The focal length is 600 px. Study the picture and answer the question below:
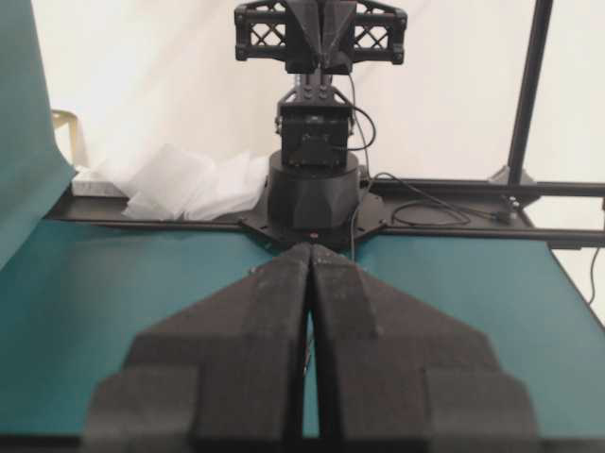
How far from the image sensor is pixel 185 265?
68.3 cm

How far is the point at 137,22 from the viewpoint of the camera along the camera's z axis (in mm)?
1119

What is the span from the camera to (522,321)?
595 millimetres

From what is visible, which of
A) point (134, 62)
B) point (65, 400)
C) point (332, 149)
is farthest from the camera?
point (134, 62)

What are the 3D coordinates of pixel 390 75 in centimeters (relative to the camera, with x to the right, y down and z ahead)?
(19.2, -28.7, 116.8)

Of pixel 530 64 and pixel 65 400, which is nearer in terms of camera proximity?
pixel 65 400

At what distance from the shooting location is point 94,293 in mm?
636

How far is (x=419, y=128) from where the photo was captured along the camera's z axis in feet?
3.994

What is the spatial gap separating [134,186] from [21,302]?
241mm

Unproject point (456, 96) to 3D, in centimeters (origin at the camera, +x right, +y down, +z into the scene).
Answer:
(32.2, -24.9, 118.0)

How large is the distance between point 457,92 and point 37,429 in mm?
969

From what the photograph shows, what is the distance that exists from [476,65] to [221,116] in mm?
506

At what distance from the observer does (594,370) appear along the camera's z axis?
536 millimetres

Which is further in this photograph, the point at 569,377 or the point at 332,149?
the point at 332,149

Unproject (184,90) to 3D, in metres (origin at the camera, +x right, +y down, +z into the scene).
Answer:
(-0.212, -0.264, 1.189)

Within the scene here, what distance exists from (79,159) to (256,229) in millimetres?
699

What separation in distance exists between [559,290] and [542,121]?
2.139 ft

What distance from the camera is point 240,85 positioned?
1.178 meters

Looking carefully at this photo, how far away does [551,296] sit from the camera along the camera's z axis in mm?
629

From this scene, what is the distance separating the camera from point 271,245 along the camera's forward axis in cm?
70.0

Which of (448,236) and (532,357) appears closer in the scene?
(532,357)

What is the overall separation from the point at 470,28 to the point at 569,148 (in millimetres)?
329

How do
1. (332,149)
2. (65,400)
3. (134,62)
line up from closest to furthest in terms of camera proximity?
(65,400), (332,149), (134,62)
